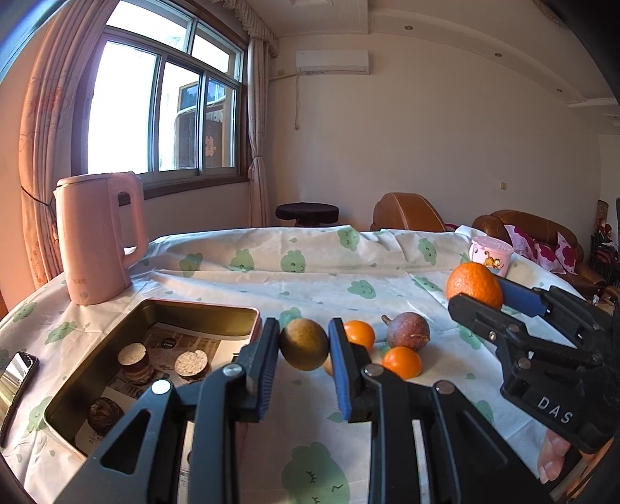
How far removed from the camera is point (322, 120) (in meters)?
2.197

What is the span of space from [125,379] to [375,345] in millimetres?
273

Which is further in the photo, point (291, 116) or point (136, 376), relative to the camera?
point (291, 116)

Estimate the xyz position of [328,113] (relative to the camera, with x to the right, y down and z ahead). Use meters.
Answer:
(0.269, -1.628, 2.149)

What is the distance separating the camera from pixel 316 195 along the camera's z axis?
252.6 cm

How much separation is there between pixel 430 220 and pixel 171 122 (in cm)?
184.0

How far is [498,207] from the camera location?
203.5 cm

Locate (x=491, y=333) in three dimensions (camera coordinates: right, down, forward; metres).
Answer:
(0.099, 0.036, 0.091)

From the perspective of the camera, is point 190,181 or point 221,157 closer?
point 190,181

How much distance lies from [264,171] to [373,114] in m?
1.321

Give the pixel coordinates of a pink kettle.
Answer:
(97, 237)

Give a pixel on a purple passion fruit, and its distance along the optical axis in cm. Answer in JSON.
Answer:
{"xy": [408, 330], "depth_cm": 21.1}

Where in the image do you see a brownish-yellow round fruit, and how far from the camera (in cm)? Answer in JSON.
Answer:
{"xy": [304, 344], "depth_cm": 10.6}

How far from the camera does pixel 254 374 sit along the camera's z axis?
0.252 feet

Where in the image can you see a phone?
(16, 374)

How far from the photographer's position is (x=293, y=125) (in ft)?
7.462

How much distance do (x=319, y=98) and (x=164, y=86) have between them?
1645mm

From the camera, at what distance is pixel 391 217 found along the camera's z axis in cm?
155.5

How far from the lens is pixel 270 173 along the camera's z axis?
247.4cm

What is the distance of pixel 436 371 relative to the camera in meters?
0.200

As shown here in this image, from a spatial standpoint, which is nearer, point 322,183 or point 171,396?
point 171,396

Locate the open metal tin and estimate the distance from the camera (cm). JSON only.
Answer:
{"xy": [202, 310], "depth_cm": 24.0}
